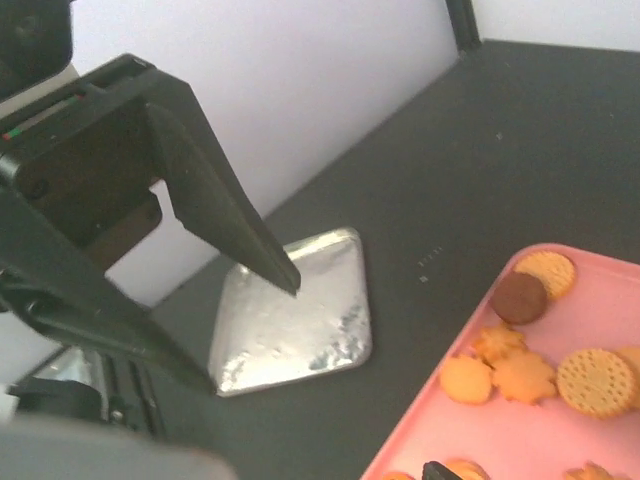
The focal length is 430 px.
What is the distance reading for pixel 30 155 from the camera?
129mm

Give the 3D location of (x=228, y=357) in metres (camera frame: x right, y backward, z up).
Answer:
(-0.102, -0.481, -0.131)

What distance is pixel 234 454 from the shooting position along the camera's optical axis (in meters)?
0.40

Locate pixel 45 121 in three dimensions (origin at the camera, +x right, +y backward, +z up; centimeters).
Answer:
(-8.7, -13.6, 3.8)

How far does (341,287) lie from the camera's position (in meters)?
0.48

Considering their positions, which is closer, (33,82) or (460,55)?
(33,82)

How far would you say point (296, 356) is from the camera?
440 mm

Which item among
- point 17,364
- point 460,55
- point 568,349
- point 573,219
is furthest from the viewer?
point 460,55

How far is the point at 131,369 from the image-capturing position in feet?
1.78

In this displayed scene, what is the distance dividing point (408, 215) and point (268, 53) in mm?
317

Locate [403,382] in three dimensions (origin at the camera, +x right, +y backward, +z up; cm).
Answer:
(7.2, -37.4, -12.4)

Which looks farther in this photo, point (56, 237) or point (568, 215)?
point (568, 215)

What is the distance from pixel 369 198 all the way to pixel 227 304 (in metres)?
0.23

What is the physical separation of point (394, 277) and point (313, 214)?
0.18 m

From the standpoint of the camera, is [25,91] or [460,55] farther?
[460,55]

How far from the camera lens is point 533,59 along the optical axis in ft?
2.02

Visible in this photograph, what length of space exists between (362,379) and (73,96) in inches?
12.92

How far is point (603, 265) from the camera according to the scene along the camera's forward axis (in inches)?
14.05

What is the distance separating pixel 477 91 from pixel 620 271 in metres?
0.37

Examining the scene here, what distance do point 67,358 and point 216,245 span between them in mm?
554

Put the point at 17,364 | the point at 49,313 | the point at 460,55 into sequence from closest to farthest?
1. the point at 49,313
2. the point at 17,364
3. the point at 460,55

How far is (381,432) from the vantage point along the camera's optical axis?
353mm

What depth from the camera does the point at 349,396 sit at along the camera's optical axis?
38.8 centimetres
